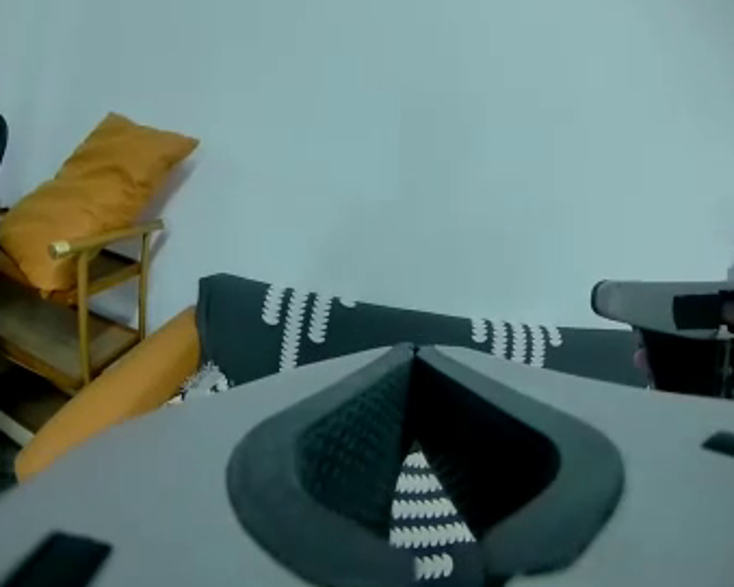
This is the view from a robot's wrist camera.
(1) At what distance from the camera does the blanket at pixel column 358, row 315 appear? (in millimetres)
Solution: About 907 mm.
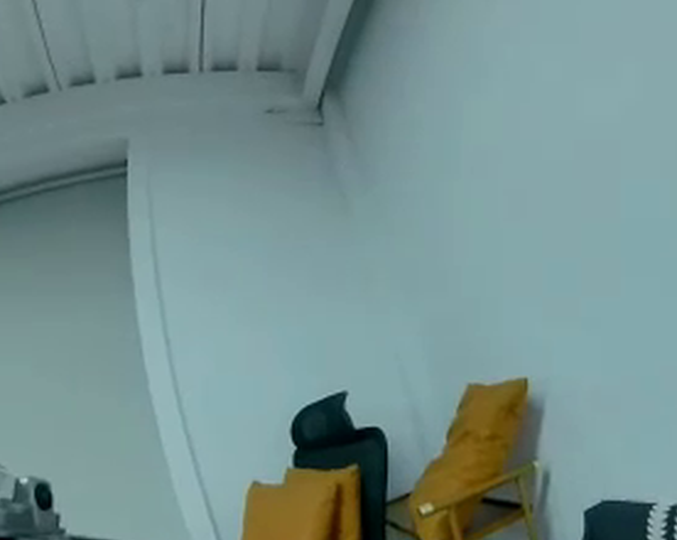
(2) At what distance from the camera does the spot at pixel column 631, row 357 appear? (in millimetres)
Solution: About 591 mm.
